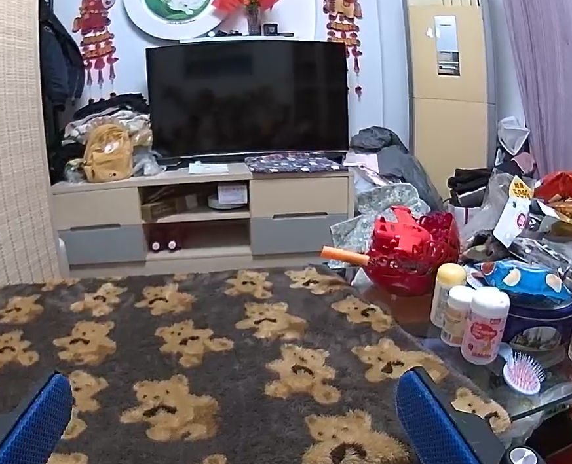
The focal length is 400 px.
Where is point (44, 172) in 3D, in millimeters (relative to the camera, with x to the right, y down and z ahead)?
(-846, -229, 1240)

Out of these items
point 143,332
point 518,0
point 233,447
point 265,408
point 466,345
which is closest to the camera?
point 233,447

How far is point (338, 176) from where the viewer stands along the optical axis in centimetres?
186.1

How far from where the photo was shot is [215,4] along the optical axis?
2.020m

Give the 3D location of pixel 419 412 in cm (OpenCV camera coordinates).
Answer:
(3.9, 5.0, 10.2)

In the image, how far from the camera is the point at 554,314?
52.6 centimetres

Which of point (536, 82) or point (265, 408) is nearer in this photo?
point (265, 408)

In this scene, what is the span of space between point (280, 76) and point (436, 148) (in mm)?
915

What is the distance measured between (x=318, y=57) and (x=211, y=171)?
2.947 ft

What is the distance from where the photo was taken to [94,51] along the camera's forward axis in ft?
6.526

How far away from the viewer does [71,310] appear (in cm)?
66.6

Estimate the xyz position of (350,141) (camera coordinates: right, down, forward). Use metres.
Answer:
(0.374, -0.517, 2.257)

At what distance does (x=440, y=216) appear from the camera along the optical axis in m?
0.810

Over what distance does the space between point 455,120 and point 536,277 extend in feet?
5.379

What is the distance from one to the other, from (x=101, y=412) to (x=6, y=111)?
1065 millimetres

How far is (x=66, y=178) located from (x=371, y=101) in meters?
1.780

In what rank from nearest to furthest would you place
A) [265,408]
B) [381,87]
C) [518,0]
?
1. [265,408]
2. [518,0]
3. [381,87]

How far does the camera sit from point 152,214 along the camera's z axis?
5.945 feet

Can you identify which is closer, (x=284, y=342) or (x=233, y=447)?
(x=233, y=447)

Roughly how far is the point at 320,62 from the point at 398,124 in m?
0.601

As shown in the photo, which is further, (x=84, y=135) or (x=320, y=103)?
(x=320, y=103)

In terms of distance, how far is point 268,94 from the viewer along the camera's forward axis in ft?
6.858

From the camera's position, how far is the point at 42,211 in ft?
4.040
